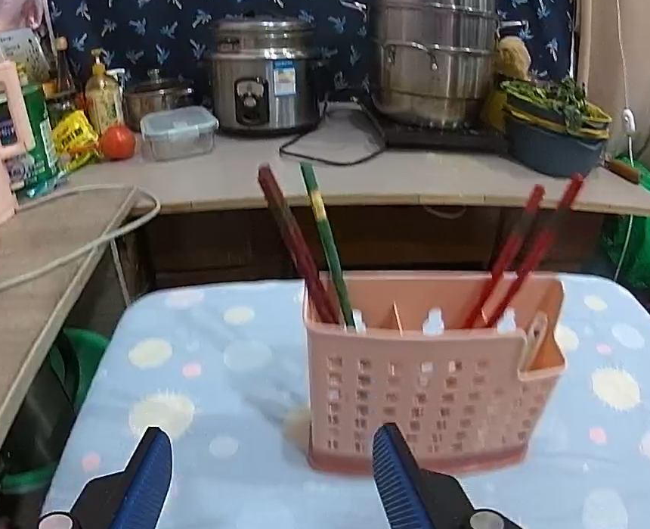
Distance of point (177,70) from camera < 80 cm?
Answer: no
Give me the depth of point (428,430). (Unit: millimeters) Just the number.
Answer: 311
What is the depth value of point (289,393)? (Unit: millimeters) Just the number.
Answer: 416
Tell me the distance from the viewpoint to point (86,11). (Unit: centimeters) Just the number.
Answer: 101.7
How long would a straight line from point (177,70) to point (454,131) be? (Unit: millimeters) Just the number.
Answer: 754
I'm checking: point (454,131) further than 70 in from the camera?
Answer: no
